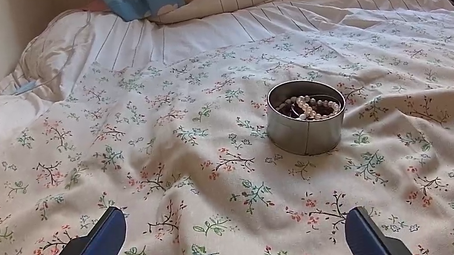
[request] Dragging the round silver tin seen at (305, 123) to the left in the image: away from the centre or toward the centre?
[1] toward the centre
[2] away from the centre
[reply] 1
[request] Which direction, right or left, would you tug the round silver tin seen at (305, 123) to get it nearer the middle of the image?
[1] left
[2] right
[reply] 1
